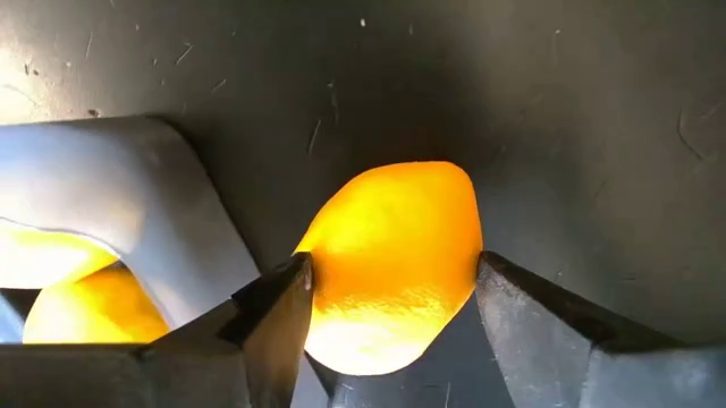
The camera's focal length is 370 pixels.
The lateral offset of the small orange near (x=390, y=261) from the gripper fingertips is 0.3 centimeters to the left.
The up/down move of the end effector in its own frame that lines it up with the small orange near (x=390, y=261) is 0.9 centimeters up.
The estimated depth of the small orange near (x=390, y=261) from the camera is 9.6 centimeters.
